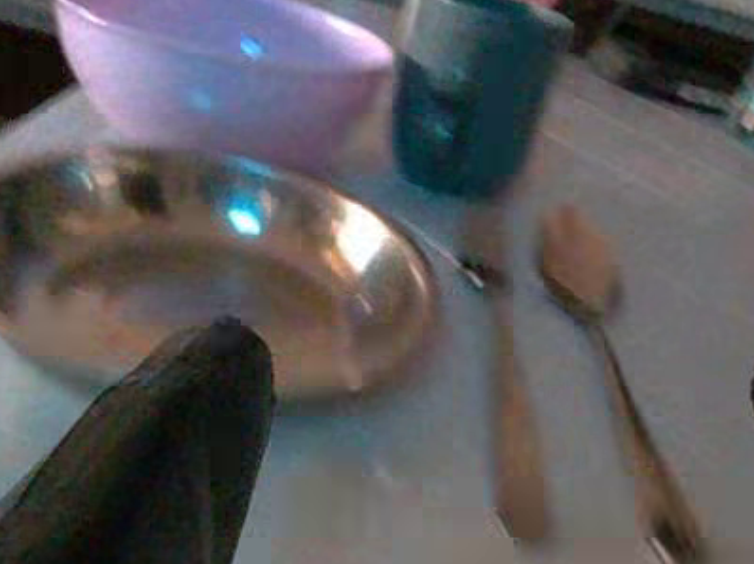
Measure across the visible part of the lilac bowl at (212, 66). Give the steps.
Real span ~ 12.1 cm
Edges: (60, 41), (374, 93)
Apparent span = sqrt((374 - 60)**2 + (93 - 41)**2) = 318 px
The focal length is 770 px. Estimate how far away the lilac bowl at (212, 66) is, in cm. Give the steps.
Depth = focal length * real span / apparent span = 770 * 12.1 / 318 = 29.3 cm
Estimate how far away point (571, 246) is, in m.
0.335
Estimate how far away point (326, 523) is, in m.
0.180
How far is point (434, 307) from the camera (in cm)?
24.2
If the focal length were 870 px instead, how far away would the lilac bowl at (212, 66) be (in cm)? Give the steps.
Depth = focal length * real span / apparent span = 870 * 12.1 / 318 = 33.1 cm
